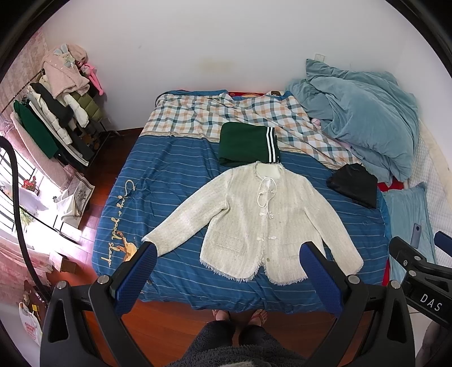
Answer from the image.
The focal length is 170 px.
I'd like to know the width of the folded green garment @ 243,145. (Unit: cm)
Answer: 29.6 centimeters.
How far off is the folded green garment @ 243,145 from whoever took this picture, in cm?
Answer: 81.6 centimeters.
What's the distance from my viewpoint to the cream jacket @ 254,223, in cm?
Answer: 68.3 centimeters.
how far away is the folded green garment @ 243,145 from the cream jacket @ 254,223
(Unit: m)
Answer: 0.374 meters.
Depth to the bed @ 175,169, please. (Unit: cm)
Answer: 83.8 centimeters.
